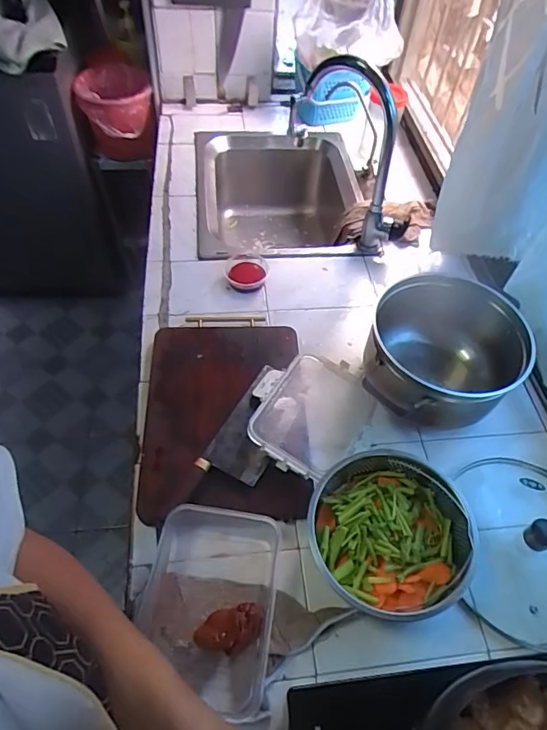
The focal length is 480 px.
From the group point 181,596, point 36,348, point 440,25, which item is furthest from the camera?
point 36,348

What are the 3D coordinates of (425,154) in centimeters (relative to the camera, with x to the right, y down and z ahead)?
(37.8, -52.1, 117.7)

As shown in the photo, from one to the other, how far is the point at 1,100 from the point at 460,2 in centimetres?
115.3

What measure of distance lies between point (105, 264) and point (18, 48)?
0.67m

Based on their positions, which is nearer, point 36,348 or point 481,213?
point 481,213

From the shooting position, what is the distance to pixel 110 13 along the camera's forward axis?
1421 mm

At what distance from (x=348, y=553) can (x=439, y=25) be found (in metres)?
1.29

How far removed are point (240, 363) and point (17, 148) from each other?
1131 millimetres

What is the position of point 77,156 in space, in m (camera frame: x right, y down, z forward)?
(-0.570, -0.604, 1.390)

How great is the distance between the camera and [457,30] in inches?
43.07

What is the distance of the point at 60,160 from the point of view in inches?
55.91

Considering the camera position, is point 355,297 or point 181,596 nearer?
point 181,596

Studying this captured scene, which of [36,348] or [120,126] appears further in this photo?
[36,348]

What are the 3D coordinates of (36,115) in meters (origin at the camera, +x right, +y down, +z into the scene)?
(-0.618, -0.652, 1.253)

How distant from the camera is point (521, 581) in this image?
2.128 feet

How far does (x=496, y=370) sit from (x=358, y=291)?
29.3 cm

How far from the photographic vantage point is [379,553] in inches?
24.28

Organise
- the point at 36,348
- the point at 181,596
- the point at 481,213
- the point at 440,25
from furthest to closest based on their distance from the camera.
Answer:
the point at 36,348 > the point at 440,25 > the point at 481,213 > the point at 181,596

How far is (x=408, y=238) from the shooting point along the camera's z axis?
1046 millimetres

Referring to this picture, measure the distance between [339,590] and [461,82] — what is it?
1.26 metres

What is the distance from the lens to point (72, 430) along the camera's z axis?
1.50 meters

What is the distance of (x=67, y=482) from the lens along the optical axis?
141.8 cm

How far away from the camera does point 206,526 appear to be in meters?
0.66
